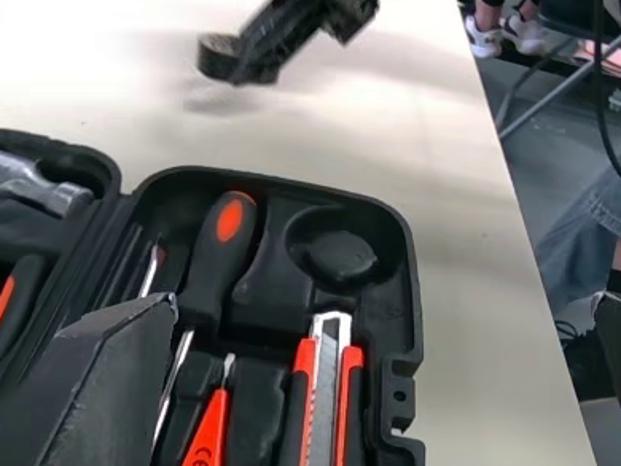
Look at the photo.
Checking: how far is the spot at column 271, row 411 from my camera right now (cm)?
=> About 23.5 cm
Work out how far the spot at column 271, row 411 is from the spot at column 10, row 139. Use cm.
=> About 20.2 cm
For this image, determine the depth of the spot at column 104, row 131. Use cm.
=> About 37.6 cm
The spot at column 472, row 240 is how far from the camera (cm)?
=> About 35.4 cm
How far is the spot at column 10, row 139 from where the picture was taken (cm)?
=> About 32.7 cm
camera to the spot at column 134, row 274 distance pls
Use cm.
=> About 28.3 cm
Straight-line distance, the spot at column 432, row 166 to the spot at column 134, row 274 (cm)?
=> About 20.6 cm
